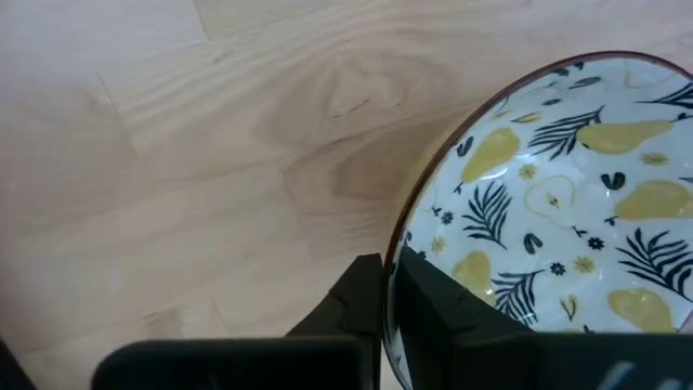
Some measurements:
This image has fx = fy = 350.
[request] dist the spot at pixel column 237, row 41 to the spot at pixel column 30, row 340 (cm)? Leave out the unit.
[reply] 19.0
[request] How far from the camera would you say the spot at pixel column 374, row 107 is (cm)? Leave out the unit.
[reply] 15.3
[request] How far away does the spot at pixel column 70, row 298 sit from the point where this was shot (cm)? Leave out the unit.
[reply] 17.8
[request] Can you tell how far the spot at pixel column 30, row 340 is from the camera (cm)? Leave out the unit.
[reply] 18.3
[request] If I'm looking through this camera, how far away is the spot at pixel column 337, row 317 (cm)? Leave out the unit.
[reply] 6.4
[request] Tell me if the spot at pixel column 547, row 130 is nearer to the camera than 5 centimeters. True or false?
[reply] False
